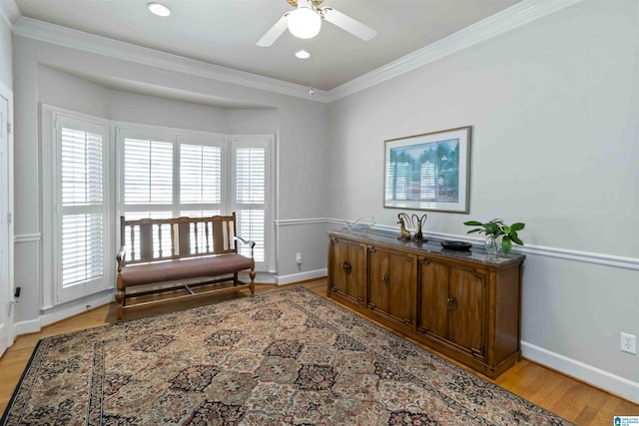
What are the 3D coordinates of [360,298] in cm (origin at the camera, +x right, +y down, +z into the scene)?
(47, 96, 351)

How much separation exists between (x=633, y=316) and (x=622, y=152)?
1090 millimetres

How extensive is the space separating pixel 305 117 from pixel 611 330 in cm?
405

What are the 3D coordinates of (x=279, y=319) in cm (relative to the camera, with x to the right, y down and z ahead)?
(-42, 111, 324)

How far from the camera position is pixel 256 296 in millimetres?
3947

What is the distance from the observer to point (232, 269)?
3803 millimetres

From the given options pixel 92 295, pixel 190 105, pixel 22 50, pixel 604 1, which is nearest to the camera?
pixel 604 1

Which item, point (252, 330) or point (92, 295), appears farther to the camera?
point (92, 295)

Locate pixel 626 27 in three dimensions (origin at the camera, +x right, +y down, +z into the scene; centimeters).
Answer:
(202, -122, 206)

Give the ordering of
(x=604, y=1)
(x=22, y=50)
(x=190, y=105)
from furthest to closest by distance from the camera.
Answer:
(x=190, y=105)
(x=22, y=50)
(x=604, y=1)

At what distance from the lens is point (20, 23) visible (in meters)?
2.80

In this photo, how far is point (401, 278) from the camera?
2.99 meters

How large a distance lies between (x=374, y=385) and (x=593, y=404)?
4.57 ft

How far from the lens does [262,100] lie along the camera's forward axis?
4.29 metres

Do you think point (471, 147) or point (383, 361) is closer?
point (383, 361)

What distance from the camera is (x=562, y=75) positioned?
2.35m

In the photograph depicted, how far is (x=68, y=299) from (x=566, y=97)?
4921 mm

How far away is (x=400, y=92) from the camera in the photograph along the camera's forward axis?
12.0 feet

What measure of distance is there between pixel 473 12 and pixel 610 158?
1563 mm

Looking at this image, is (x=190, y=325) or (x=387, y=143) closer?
(x=190, y=325)

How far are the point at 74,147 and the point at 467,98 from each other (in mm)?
4033

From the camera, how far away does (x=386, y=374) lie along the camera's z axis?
2271 millimetres

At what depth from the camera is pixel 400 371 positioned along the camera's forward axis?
2314 millimetres
